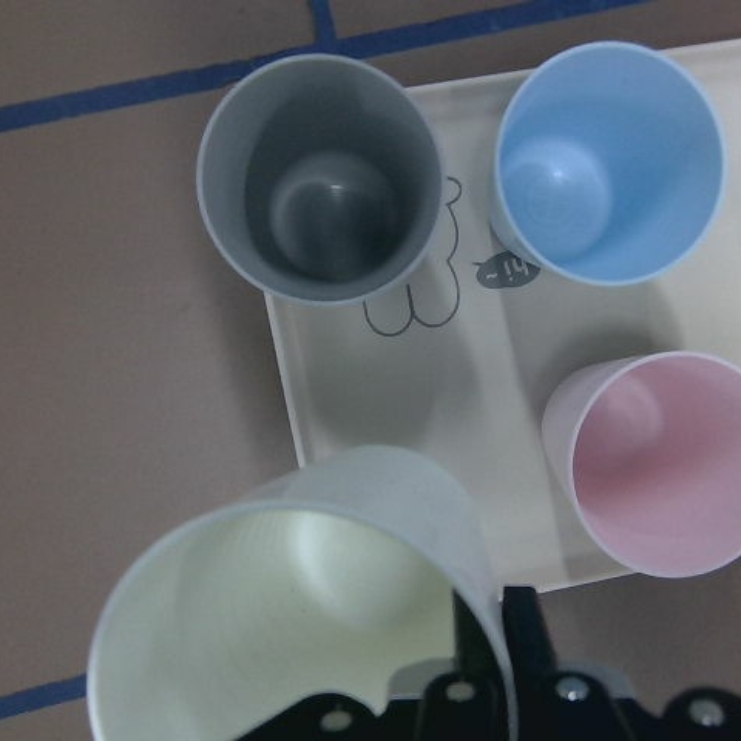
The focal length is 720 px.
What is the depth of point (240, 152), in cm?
23.8
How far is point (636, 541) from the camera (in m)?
0.258
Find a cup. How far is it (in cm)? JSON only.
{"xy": [320, 169], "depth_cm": 29.1}
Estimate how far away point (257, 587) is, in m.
0.193
